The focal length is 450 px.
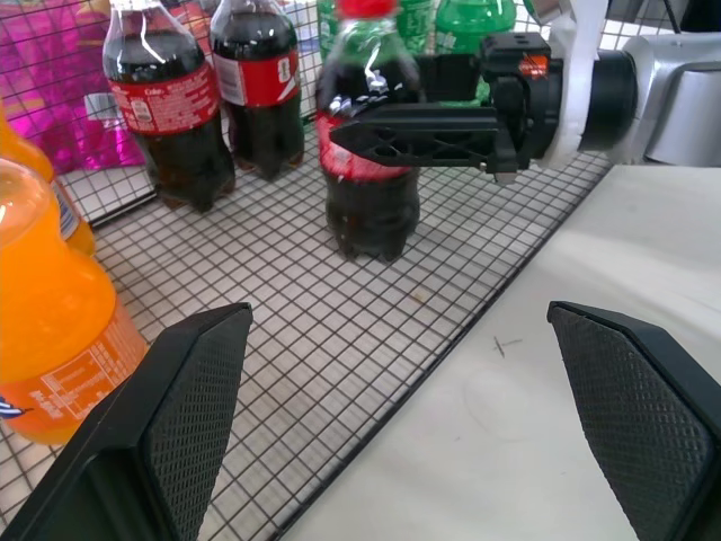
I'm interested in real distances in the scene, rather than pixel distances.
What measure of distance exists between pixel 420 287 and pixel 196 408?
213mm

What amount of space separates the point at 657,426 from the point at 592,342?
2.1 centimetres

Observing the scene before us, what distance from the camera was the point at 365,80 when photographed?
0.214m

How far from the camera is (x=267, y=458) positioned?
0.204 meters

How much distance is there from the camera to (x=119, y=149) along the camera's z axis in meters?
0.368

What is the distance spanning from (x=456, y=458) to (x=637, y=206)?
24.3 centimetres

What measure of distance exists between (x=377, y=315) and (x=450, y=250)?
0.074m

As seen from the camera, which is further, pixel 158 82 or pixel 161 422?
pixel 158 82

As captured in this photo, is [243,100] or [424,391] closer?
[424,391]

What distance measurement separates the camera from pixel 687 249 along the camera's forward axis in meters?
0.292

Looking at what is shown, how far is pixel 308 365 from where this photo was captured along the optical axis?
0.787 ft

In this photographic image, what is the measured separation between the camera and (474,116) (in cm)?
20.3

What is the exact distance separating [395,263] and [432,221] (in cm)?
5.1

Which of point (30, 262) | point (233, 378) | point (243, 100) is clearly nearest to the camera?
point (233, 378)

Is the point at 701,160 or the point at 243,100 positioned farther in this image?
the point at 243,100

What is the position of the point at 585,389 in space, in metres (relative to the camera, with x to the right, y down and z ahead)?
(0.045, 0.024, 0.088)

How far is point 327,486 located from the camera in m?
0.194

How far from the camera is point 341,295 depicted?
27.4 cm

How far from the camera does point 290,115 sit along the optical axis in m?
0.328

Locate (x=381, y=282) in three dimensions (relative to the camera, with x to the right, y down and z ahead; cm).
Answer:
(1.4, 0.7, 28.0)

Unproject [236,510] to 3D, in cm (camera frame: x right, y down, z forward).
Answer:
(-5.2, 10.2, 18.8)

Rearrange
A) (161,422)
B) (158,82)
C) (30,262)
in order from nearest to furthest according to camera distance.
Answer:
1. (161,422)
2. (30,262)
3. (158,82)

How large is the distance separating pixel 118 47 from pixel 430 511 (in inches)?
11.53
